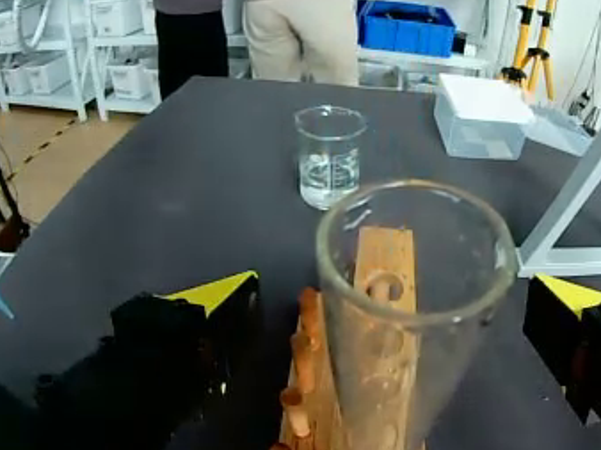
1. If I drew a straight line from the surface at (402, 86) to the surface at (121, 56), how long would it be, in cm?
188.2 centimeters
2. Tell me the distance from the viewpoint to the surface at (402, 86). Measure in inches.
Looks like 70.8 inches.
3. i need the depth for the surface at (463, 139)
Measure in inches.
Its depth is about 16.1 inches.
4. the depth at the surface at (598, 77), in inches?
It's 69.9 inches away.
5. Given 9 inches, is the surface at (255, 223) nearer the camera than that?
no
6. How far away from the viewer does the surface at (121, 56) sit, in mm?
About 2186 millimeters.
